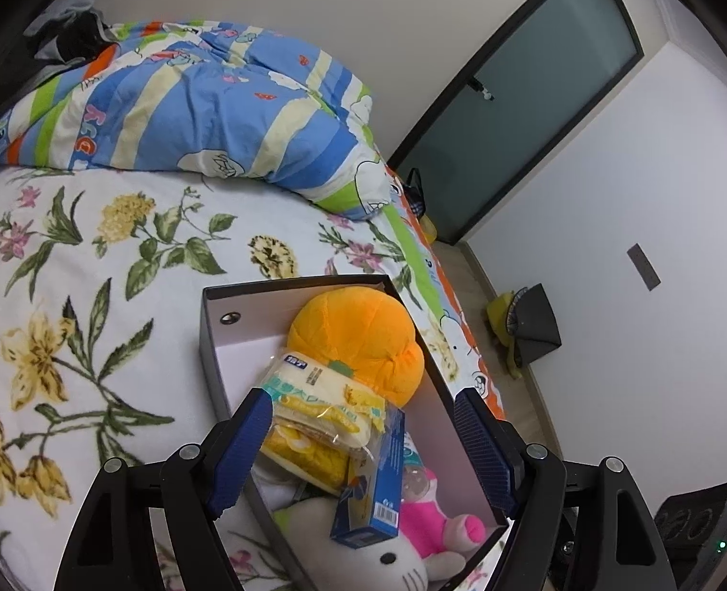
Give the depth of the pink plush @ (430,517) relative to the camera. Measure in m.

About 0.224 m from the camera.

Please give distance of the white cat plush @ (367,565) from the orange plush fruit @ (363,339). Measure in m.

It's about 0.194 m.

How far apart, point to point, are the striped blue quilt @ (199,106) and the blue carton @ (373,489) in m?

Close to 0.512 m.

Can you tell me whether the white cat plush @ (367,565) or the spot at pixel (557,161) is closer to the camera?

The white cat plush @ (367,565), I think.

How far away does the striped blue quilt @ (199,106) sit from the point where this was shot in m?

It's 0.326 m away.

